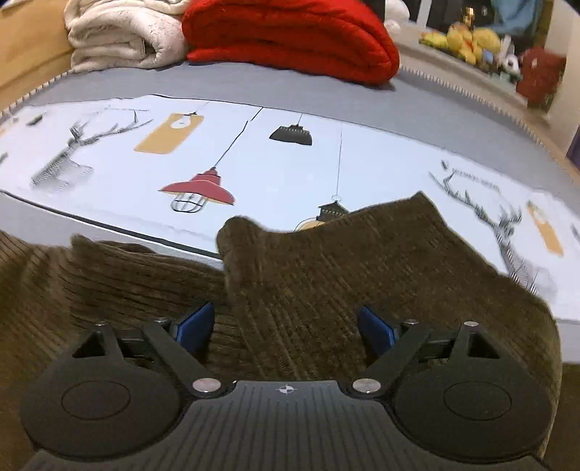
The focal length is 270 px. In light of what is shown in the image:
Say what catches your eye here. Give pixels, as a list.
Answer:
- leg (344, 261)

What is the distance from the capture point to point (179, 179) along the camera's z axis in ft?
0.877

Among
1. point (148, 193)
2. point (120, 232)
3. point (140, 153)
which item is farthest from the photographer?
point (140, 153)

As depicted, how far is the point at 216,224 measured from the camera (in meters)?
0.231

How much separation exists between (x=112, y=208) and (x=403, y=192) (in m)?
0.320

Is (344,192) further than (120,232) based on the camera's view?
Yes

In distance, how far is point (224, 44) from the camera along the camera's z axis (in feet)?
1.913

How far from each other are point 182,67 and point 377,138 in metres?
0.583

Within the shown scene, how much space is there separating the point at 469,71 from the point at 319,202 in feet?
4.045

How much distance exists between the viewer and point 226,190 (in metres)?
0.263

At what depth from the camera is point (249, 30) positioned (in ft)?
1.763

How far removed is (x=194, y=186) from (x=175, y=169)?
43 mm

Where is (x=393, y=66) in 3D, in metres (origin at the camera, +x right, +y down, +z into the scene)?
(0.272, -0.455, 0.553)

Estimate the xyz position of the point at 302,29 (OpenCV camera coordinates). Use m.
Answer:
(0.035, -0.516, 0.510)

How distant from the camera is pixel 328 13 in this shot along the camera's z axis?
455 millimetres

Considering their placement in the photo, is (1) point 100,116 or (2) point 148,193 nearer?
(2) point 148,193

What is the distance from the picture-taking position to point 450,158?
1.273 feet

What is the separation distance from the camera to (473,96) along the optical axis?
35.72 inches
